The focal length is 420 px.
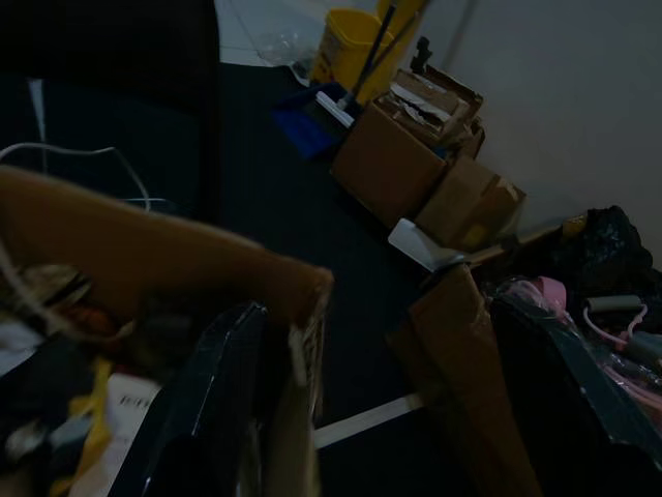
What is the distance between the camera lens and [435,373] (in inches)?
33.62

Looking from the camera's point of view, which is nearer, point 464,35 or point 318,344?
point 318,344

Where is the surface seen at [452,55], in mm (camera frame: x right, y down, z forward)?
(341, -566, 1243)

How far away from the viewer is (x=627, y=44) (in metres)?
0.875

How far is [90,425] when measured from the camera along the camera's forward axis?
0.948 feet

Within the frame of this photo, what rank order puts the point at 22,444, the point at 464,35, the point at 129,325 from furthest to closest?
the point at 464,35, the point at 129,325, the point at 22,444

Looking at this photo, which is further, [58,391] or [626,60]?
[626,60]

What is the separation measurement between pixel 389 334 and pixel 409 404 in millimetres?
155

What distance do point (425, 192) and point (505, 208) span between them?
7.75 inches

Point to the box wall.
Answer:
[155,250]

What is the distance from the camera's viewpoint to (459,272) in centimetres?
77.5

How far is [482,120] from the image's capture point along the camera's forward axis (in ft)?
3.883

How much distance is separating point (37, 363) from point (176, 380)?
0.935 ft

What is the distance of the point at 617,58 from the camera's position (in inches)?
35.20

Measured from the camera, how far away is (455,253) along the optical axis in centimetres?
104.4

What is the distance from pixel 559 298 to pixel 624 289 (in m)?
0.183

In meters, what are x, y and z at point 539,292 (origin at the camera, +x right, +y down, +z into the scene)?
(0.368, 0.081, 0.767)

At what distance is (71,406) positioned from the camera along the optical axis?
291 mm
